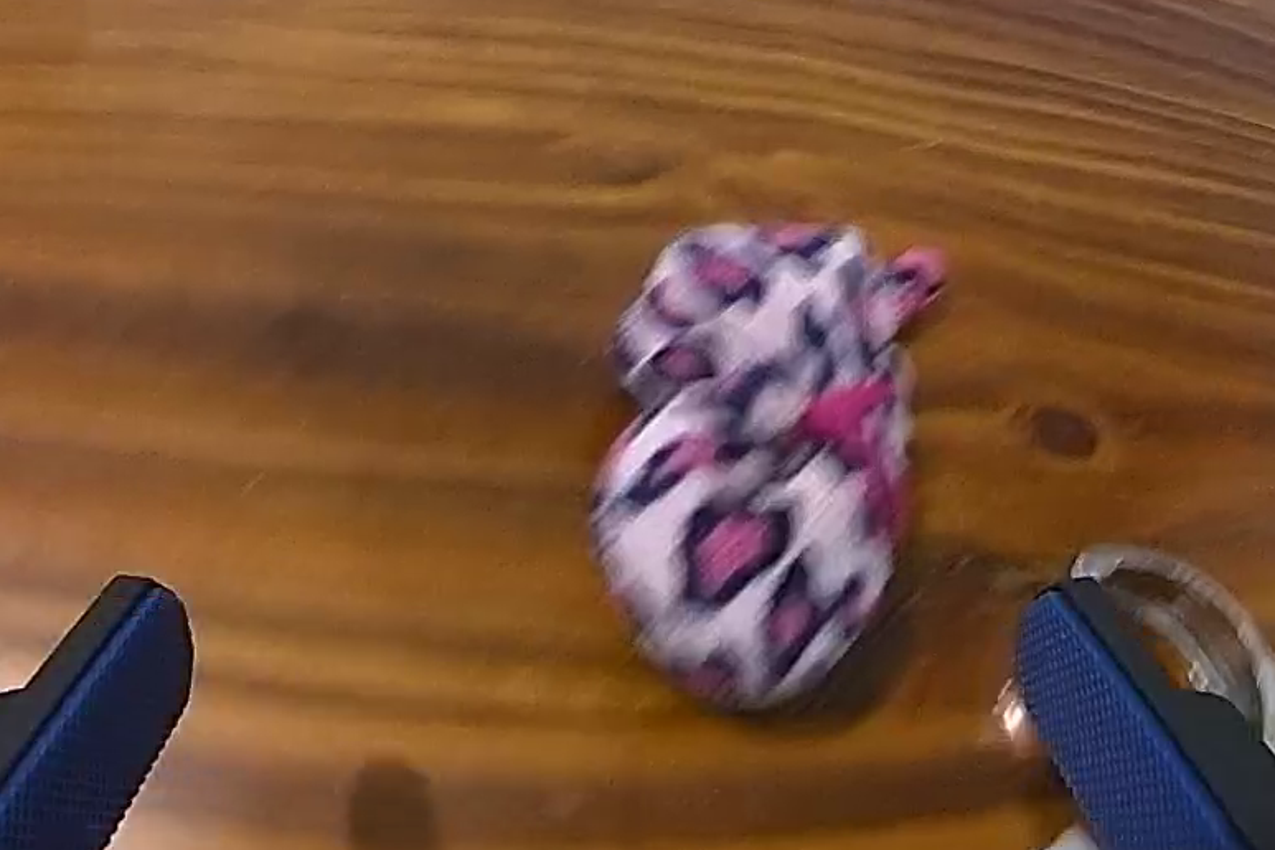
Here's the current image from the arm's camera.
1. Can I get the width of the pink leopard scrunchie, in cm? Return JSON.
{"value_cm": 4.6}
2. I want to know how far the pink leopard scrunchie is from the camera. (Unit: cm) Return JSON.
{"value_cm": 14.3}
